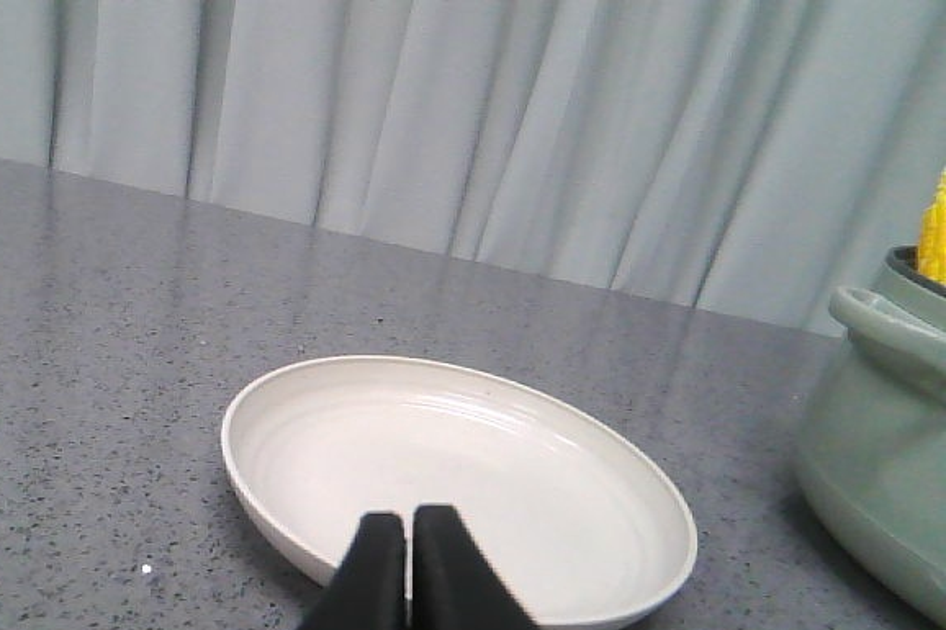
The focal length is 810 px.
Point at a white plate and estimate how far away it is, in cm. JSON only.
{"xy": [455, 475], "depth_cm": 36.7}
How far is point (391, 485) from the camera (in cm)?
34.9
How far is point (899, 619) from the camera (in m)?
0.349
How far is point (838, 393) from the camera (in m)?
0.378
